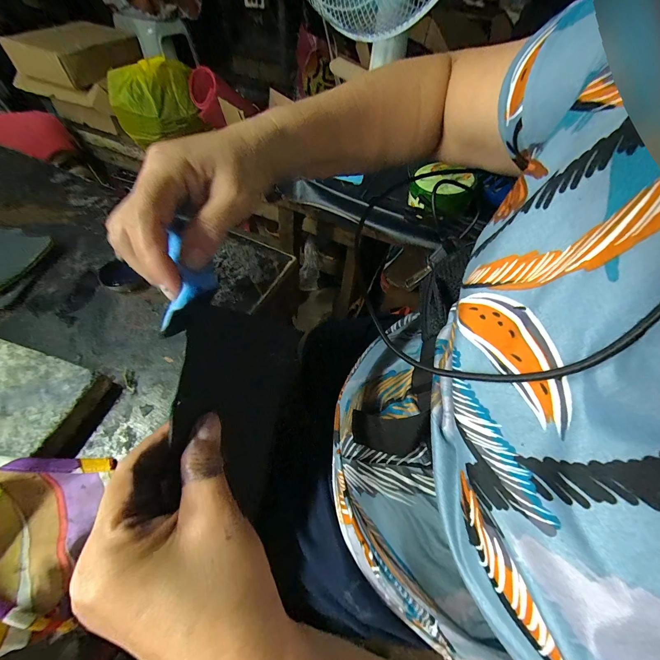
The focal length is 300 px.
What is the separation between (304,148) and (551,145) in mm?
162

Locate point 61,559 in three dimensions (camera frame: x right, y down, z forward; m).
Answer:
(-0.159, 0.136, 0.180)

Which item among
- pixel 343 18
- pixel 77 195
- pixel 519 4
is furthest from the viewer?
pixel 519 4

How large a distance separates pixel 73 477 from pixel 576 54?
40.8cm

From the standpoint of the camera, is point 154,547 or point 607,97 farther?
point 607,97

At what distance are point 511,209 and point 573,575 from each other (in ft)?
0.684

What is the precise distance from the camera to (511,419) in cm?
17.7

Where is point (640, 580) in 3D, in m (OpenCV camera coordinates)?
(0.119, 0.096, 0.117)

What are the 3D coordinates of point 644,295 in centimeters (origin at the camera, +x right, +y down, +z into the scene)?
(14.9, -1.6, 14.4)

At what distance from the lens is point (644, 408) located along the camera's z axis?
12.6 centimetres

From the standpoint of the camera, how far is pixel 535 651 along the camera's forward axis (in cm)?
14.1

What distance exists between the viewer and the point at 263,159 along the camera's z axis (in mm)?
198

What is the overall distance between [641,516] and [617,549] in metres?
0.017

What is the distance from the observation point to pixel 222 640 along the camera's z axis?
11.5cm

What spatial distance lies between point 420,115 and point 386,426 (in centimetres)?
26.9

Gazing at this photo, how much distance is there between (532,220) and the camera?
0.186 metres

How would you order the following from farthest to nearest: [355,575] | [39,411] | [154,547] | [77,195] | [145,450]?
1. [77,195]
2. [355,575]
3. [39,411]
4. [145,450]
5. [154,547]

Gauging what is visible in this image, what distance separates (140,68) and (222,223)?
966 mm

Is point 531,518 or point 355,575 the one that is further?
point 355,575

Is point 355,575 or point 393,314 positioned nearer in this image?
point 355,575

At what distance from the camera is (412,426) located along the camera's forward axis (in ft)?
0.781

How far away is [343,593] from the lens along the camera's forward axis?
30.4cm

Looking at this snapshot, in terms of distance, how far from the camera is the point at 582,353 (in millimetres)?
164
